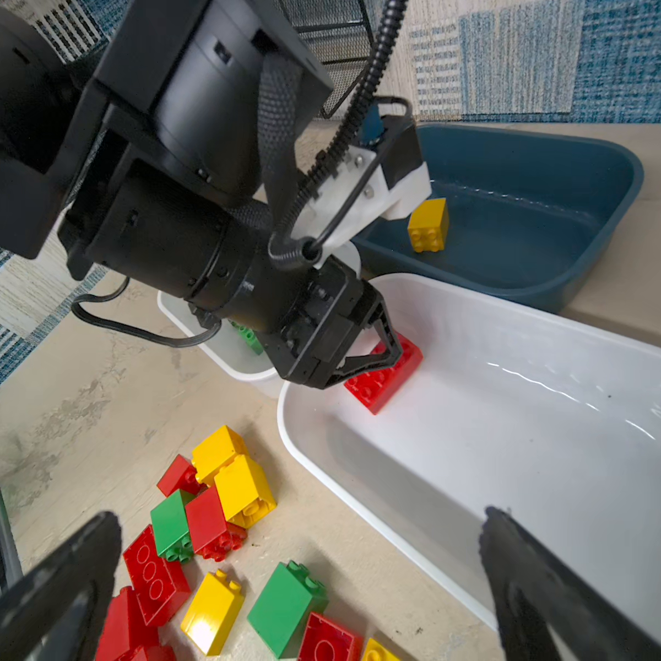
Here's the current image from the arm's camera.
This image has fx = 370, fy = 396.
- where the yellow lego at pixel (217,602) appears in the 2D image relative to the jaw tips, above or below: below
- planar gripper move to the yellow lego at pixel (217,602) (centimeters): left: 6; down: 21
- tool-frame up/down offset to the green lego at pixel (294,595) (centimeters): down: 17
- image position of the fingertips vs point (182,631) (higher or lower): higher
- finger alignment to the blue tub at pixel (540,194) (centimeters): right: 23; up: 3
